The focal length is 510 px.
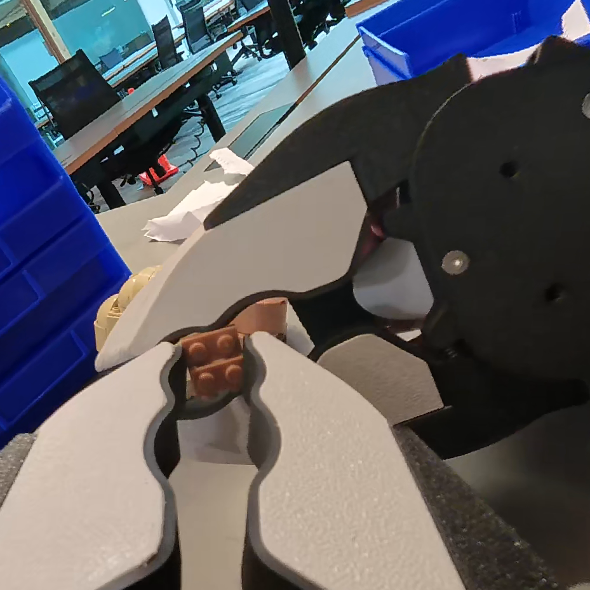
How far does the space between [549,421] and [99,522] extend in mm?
186

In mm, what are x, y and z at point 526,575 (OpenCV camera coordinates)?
(30, 38, 69)

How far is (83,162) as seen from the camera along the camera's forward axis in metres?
2.144

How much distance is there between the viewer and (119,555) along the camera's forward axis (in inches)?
2.48

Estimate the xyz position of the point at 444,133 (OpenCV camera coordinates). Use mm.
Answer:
(32, -36, 134)

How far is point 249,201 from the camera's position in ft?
0.461

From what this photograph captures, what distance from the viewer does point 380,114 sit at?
0.139m

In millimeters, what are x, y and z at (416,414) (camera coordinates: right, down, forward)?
(31, 33, 140)

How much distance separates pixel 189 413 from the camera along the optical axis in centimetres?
14.0

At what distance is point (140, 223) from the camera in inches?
26.02

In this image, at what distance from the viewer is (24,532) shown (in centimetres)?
6.4

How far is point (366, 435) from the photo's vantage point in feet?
0.305

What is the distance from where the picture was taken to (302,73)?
1370 millimetres
